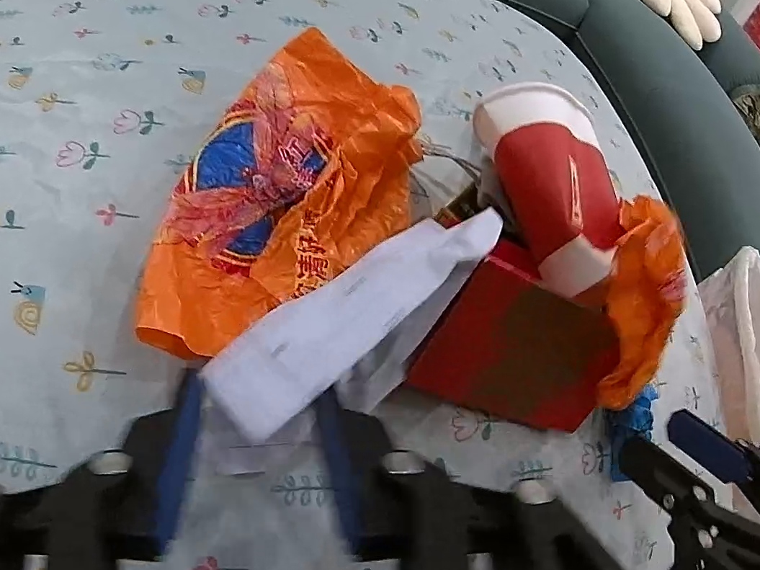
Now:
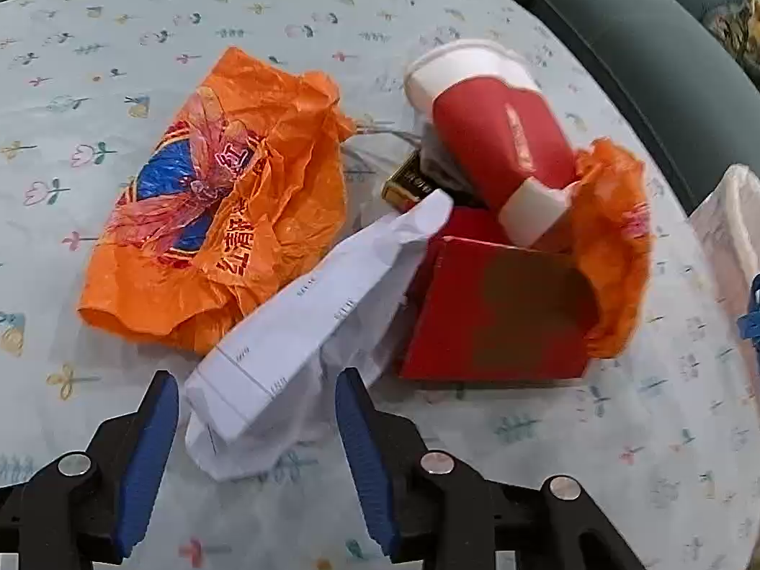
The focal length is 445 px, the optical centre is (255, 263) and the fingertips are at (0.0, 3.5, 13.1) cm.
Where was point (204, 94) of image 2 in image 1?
[274, 72]
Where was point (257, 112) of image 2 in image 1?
[326, 107]
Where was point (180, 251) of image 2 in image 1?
[234, 255]
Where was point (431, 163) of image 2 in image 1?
[488, 199]
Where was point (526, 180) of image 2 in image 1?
[577, 236]
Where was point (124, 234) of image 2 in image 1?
[180, 229]
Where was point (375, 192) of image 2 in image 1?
[430, 217]
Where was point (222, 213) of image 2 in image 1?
[288, 223]
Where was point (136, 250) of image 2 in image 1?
[190, 249]
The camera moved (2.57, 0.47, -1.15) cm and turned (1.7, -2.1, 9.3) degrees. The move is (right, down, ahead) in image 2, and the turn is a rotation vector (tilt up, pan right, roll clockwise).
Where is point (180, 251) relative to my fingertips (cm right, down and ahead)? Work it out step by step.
In image 1: (234, 255)
Lens distortion: small
With the camera's turn undone = (234, 255) rotated by (-1.7, 2.1, -9.3) degrees = (250, 270)
Shift in x = 250 − 180 = 70 px
Pixels from centre = 250 − 255 = -5 px
Depth = (focal length × move right − pixels from centre × move ahead) / shift = (445 × 2.57 − (-5) × (-1.15)) / 70 = (1143.65 − 5.75) / 70 = 1137.9 / 70 = 16.3 cm
Right of the camera = (x − centre x) × depth / focal length = (180 − 255) × 16.3 / 445 = -2.7 cm
Down from the camera = (y − centre y) × depth / focal length = (251 − 263) × 16.3 / 445 = -0.4 cm
From the fingertips = (right, down, depth) − fingertips = (-2.7, -0.4, 16.3) − (0.0, 3.5, 13.1) = (-2.7, -3.9, 3.2) cm
Would the fingertips close on that exact spot? no
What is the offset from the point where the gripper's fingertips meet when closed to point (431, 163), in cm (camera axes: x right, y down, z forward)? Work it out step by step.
In image 1: (488, 199)
Lens distortion: too large to triangulate
Depth by eye ≈ 18.5 cm
Right of the camera ≈ 7.9 cm
Down from the camera ≈ -4.5 cm
From the fingertips = (right, down, depth) − fingertips = (7.9, -4.5, 18.5) − (0.0, 3.5, 13.1) = (7.9, -8.0, 5.4) cm
Would the fingertips close on that exact spot? no
